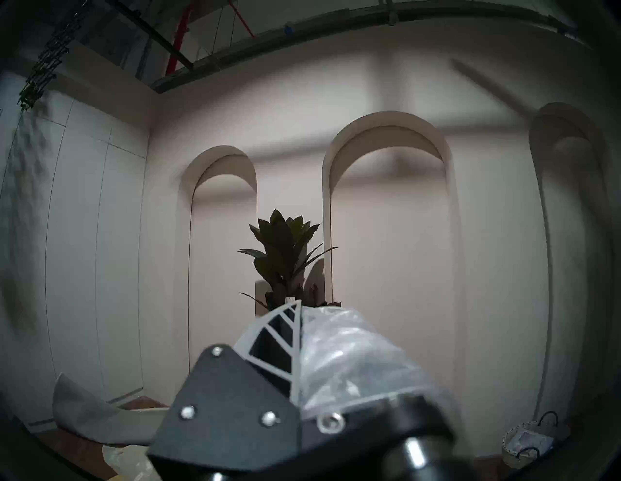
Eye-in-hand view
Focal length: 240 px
Of point column 371, row 92 and point column 513, row 178, the one sitting further away is point column 371, row 92.
The straight-line distance between point column 336, row 226 and point column 506, row 62 is 1.7 meters.
distance from point column 513, row 178 to point column 373, row 143 is roughly 0.9 meters
From where the picture was taken, point column 373, row 143 is about 1.6 meters away.
